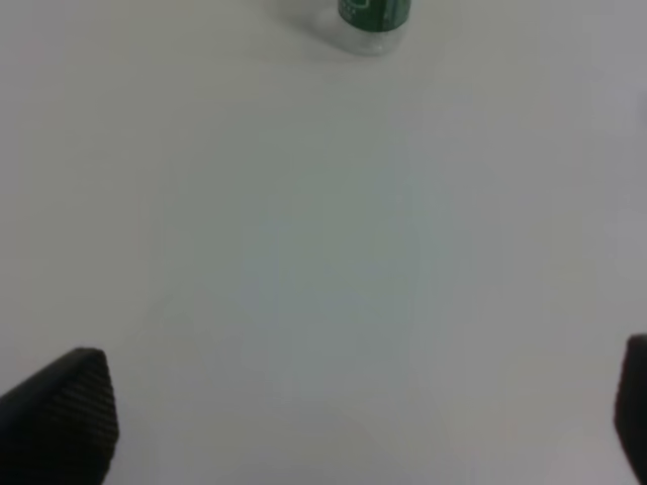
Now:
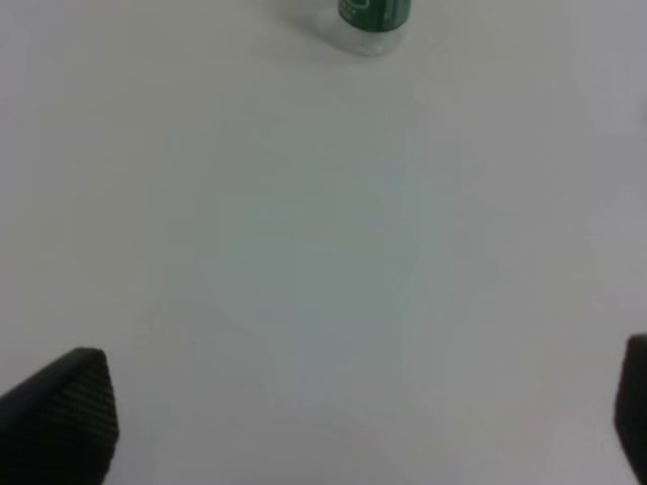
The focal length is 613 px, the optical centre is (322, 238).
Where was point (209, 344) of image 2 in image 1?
[209, 343]
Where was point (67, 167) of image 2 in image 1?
[66, 166]
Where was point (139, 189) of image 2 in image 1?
[138, 188]
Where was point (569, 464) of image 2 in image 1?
[569, 464]
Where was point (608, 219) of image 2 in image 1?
[608, 219]
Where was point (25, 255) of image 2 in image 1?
[24, 254]
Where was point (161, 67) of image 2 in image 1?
[160, 66]
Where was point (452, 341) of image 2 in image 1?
[452, 341]
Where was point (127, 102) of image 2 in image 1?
[127, 101]
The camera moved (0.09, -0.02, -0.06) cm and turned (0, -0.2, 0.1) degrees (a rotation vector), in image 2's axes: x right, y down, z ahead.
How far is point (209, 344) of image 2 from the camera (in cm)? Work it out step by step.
In image 1: (209, 343)
Lens distortion: small
Corrected for the turn = (209, 343) rotated by (0, 0.2, -0.1) degrees = (211, 343)
Disparity in x = 211 - 209 = 2 px, too small to triangulate
Depth ≈ 32.0 cm
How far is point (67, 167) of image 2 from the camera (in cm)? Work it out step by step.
In image 1: (66, 166)
Lens distortion: small
Corrected for the turn = (66, 166) rotated by (0, 0.2, -0.1) degrees = (68, 167)
Disparity in x = 68 - 67 = 1 px, too small to triangulate
Depth ≈ 38.6 cm
